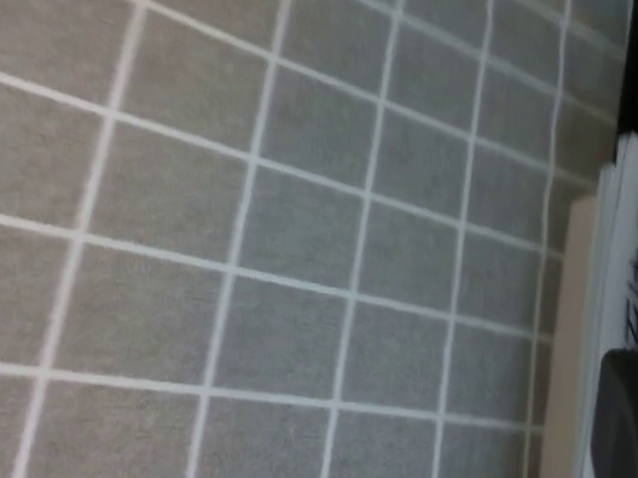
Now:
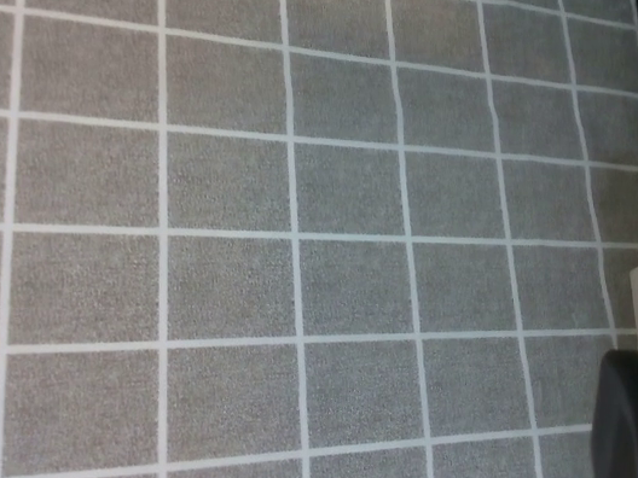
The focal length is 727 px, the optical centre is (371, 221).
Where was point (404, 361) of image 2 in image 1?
[350, 212]
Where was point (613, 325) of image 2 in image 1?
[545, 243]
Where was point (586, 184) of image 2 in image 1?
[554, 111]
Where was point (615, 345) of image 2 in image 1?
[542, 264]
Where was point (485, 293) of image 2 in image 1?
[440, 177]
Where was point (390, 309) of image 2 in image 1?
[350, 160]
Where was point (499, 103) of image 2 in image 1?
[497, 9]
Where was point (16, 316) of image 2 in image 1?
out of view
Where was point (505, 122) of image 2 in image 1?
[498, 28]
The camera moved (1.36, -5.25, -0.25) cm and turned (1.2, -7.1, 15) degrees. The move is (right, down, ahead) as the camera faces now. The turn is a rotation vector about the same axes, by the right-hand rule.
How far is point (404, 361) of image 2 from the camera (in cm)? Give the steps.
In image 1: (350, 212)
Lens distortion: small
With the camera's turn undone = (350, 212) rotated by (-1.2, 7.1, -15) degrees = (440, 221)
Parallax in y = 221 - 361 = -140 px
Pixels from centre = 221 - 221 = 0 px
Depth = (focal length * move down - pixels from centre * move ahead) / parallax = (727 * (-5.25) - 0 * (-0.25)) / (-140) = (-3816.75 - 0) / (-140) = -3816.75 / (-140) = 27.3 cm
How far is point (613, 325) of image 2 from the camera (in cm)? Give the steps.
In image 1: (545, 243)
Lens distortion: small
With the camera's turn undone = (545, 243) rotated by (-1.2, 7.1, -15) degrees = (644, 200)
Parallax in y = 200 - 325 = -125 px
Pixels from centre = 200 - 221 = -21 px
Depth = (focal length * move down - pixels from centre * move ahead) / parallax = (727 * (-5.25) - (-21) * (-0.25)) / (-125) = (-3816.75 - 5.25) / (-125) = -3822 / (-125) = 30.6 cm
